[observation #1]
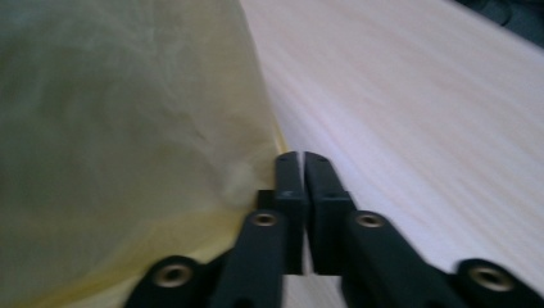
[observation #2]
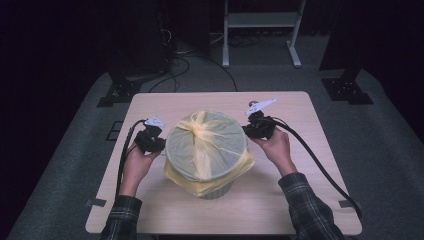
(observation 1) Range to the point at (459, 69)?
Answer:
Somewhere near 10 inches.
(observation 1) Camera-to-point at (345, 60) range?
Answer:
11 inches.
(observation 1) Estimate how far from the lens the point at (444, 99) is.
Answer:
The camera is 10 inches from the point at (444, 99).
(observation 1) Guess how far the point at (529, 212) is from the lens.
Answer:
It's about 8 inches away.
